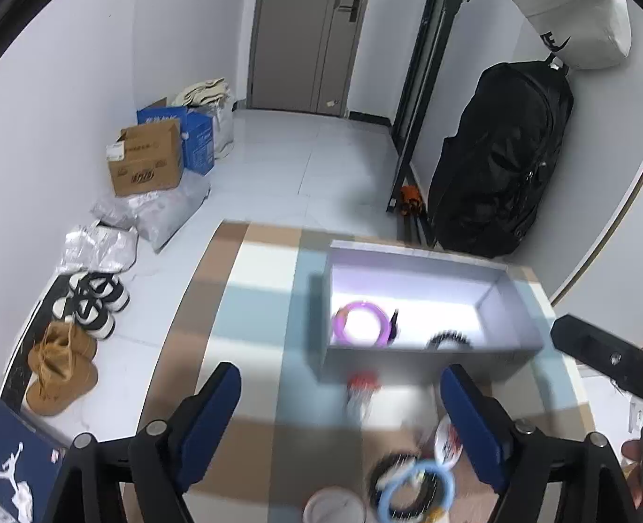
point 450,432/the black bag at 504,161 closer to camera:
point 450,432
additional distance point 412,85 beyond point 322,172 (centimeters):
33.0
point 301,475 distance from viewpoint (centimeters):
15.3
nearer of point 487,421 and point 181,269:
point 487,421
distance camera to point 505,426 (centimeters):
6.1
true distance the black bag at 504,161 to point 322,172 (centimeters):
108.3
